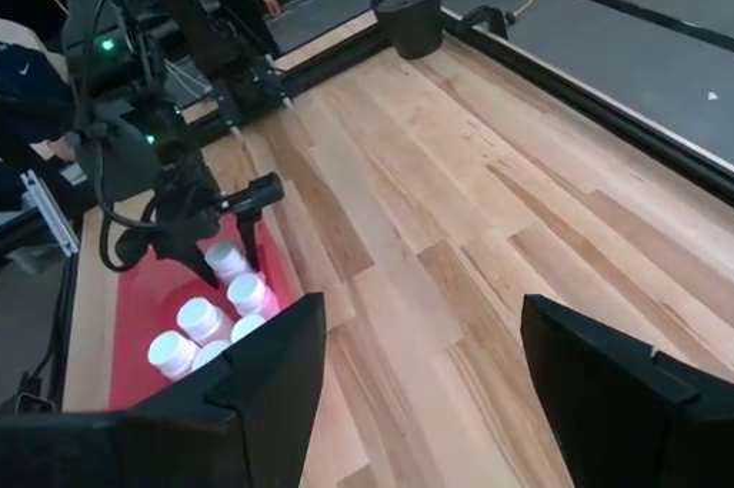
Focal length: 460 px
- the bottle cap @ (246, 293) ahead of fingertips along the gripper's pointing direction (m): 0.315
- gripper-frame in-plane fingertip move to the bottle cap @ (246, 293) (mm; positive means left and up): [151, -165]
